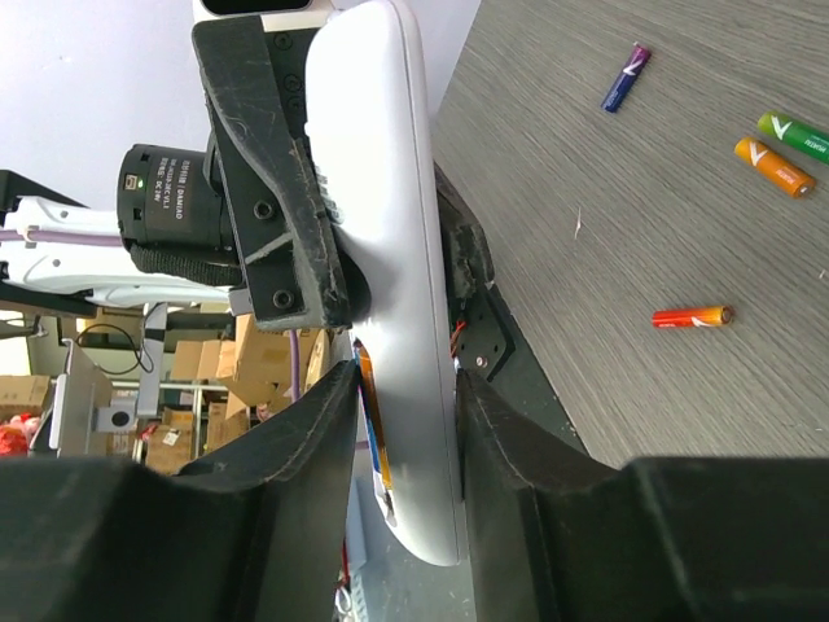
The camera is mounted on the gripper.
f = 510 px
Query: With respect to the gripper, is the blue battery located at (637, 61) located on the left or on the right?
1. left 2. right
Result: 2.
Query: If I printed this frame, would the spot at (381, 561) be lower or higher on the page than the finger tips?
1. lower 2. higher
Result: 1.
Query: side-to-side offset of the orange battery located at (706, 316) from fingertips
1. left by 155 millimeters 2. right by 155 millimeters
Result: 2.
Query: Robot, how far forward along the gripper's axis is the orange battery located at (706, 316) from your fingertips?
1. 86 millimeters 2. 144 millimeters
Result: 1.
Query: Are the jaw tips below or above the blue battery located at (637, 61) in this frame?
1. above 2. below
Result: 2.
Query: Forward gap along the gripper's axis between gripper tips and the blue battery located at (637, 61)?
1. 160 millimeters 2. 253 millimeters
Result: 2.
